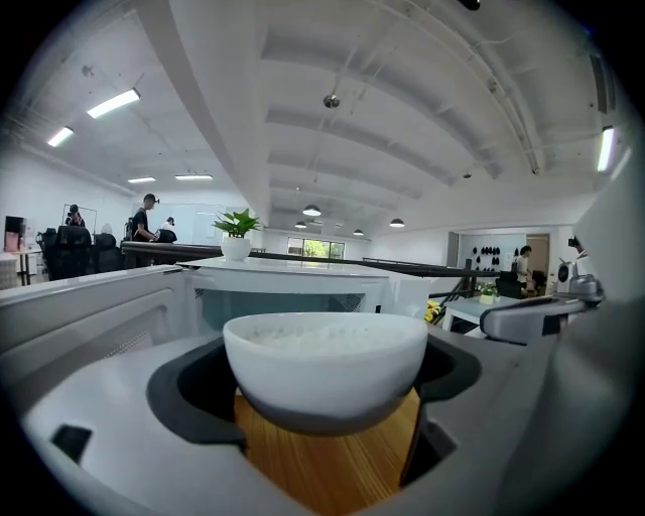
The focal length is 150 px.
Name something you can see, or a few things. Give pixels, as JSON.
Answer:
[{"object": "microwave", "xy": [293, 293]}, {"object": "bowl", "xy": [325, 364]}]

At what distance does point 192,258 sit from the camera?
1.880 feet

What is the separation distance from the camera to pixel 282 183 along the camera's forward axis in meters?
4.601

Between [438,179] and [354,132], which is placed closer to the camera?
[354,132]

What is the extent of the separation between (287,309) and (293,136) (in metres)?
3.763

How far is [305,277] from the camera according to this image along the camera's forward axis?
228mm

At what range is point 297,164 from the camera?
3.786 m

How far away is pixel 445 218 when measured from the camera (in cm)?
433.6

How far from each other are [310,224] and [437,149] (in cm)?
493.5

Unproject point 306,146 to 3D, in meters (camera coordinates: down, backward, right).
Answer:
(-2.676, -3.158, -0.386)

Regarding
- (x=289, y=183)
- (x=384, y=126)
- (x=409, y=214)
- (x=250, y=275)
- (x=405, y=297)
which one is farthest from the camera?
(x=409, y=214)

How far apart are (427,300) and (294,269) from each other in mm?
273

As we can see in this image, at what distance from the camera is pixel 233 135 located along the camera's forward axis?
4.634 feet

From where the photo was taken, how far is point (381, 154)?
10.566ft

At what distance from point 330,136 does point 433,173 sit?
3.131m

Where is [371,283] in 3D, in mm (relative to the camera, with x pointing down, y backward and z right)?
(47, -267, 88)

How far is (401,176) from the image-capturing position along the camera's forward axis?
3942mm

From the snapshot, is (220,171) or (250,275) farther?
(220,171)
